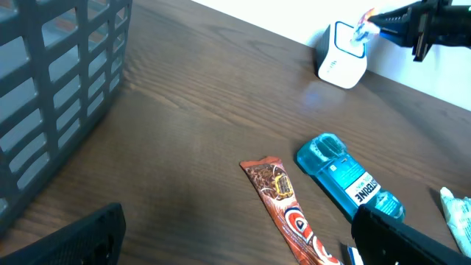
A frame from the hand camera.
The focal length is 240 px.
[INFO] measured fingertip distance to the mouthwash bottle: 9.0in
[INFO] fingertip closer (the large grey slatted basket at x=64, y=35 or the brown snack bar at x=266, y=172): The large grey slatted basket
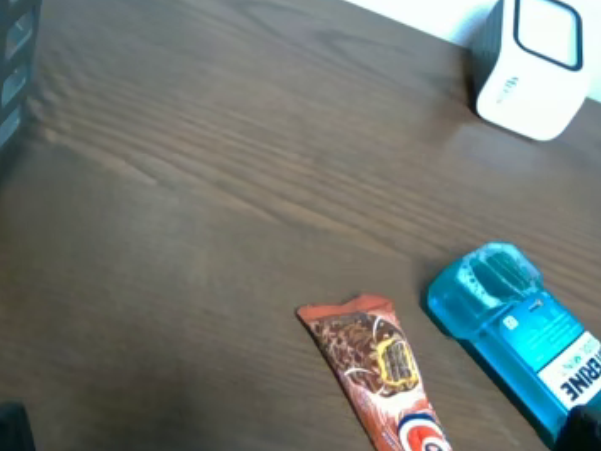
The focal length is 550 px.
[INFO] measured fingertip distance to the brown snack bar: 6.9in
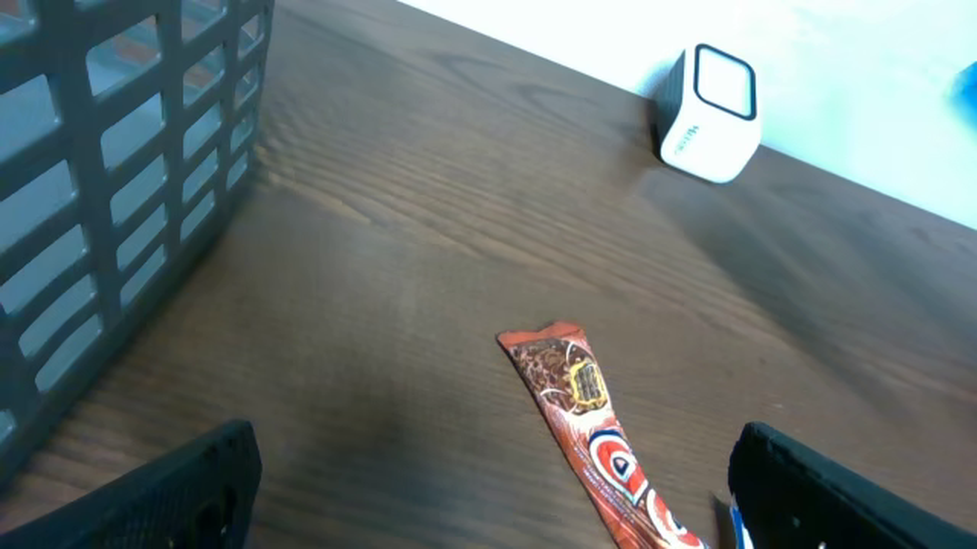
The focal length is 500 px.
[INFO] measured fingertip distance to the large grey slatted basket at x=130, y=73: 5.3in
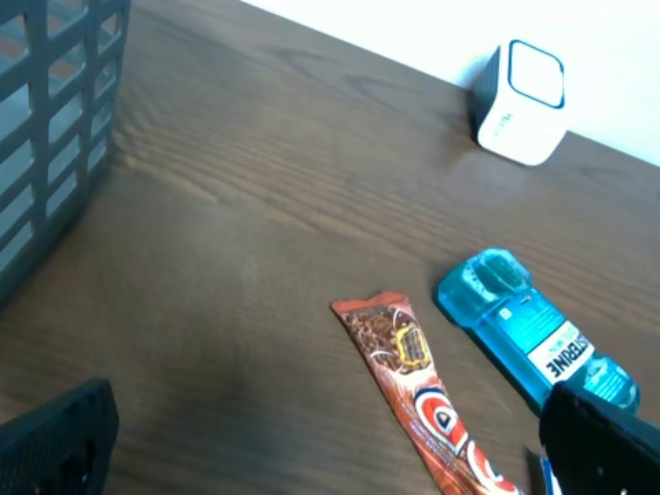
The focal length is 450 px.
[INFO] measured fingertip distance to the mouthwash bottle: 9.0in
